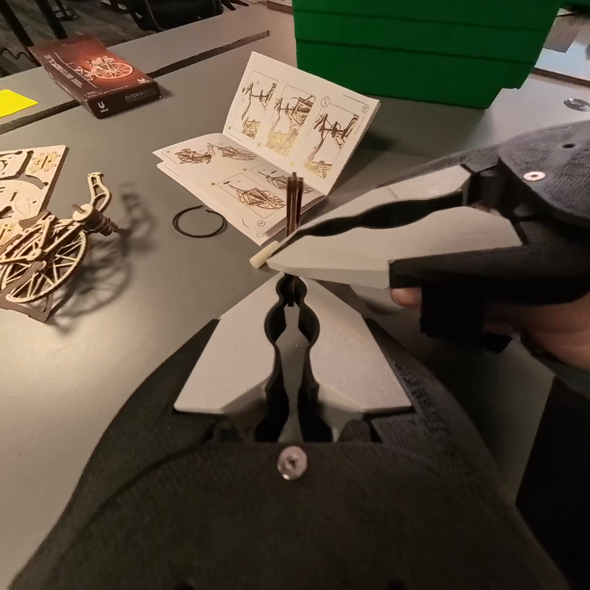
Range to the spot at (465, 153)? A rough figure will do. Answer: around 12cm
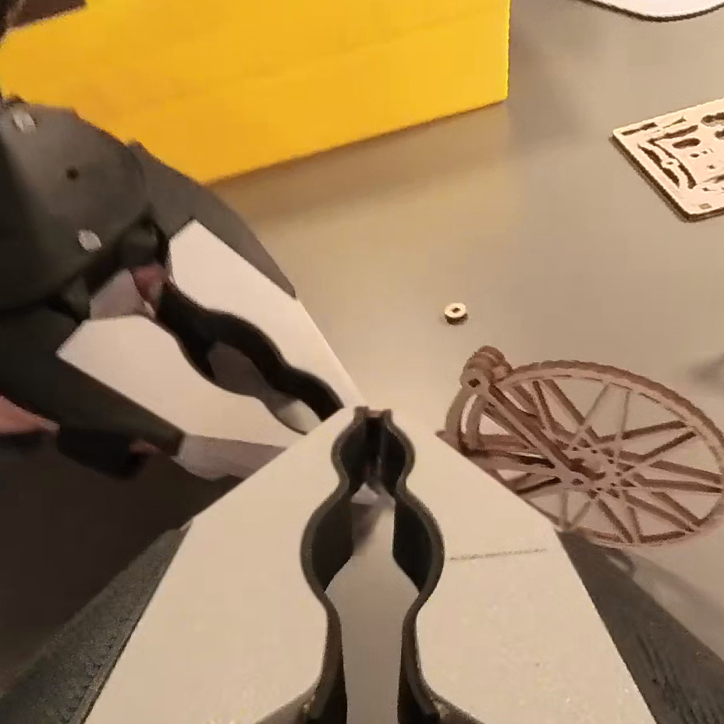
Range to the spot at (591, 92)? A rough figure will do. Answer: around 39cm
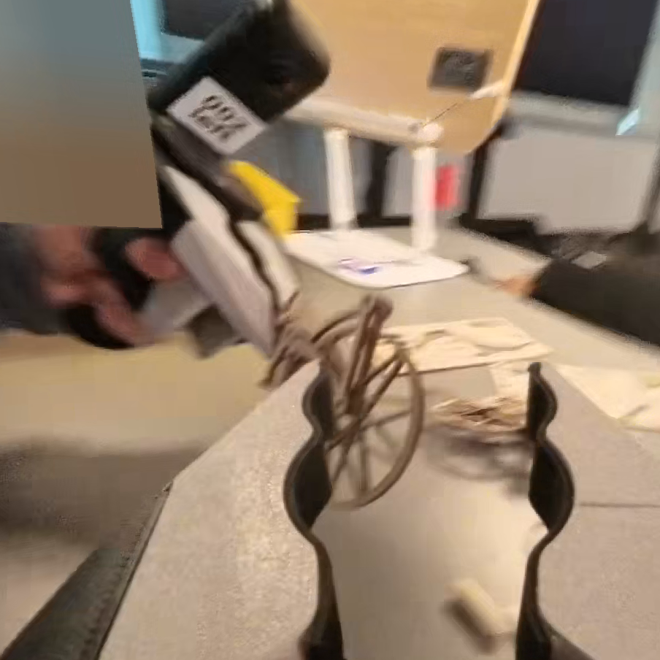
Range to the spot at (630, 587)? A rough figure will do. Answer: around 7cm
